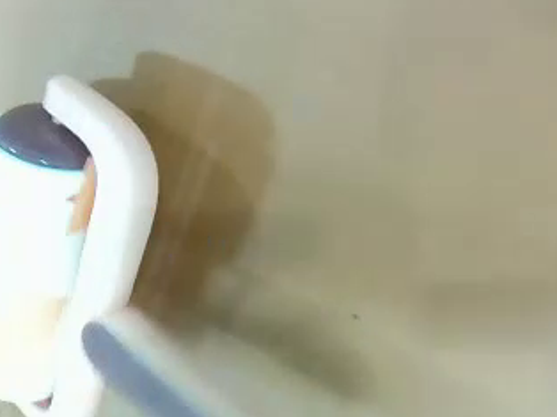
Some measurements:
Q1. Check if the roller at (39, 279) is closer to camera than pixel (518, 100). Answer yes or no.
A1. No.

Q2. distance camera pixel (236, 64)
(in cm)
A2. 18.5

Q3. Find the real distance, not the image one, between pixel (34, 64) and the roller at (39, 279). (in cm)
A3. 7.9

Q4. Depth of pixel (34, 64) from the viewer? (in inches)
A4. 8.5

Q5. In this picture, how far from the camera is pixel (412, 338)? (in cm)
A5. 19.4

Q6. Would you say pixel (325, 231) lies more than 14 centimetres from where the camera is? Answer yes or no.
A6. Yes.

